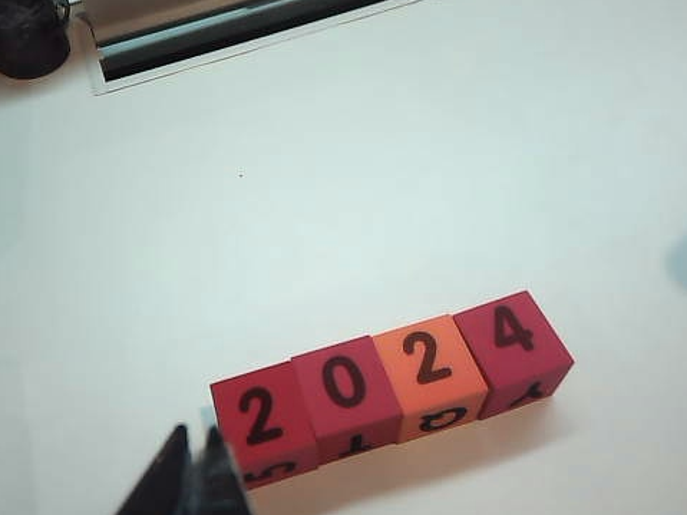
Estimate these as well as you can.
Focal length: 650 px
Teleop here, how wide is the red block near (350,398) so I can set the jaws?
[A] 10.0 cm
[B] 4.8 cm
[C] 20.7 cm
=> [B]
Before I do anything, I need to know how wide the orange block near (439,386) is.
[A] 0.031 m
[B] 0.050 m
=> [B]
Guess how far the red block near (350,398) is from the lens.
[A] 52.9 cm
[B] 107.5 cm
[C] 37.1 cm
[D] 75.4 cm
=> [C]
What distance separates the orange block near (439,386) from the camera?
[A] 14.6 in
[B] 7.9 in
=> [A]
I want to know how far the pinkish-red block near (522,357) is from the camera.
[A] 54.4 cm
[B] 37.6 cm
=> [B]
